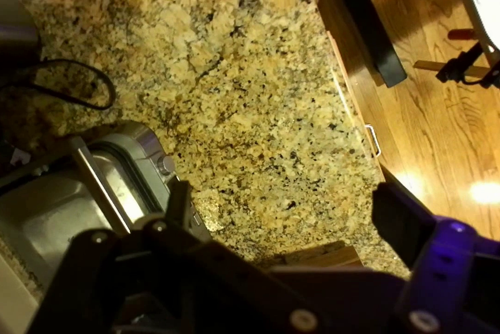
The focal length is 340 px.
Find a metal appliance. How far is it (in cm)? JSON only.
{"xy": [54, 201], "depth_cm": 50.8}
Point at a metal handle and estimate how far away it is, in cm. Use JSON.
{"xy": [95, 180], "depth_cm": 43.1}
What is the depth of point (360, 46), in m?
1.411
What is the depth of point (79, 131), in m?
0.628
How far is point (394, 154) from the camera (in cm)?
157.0
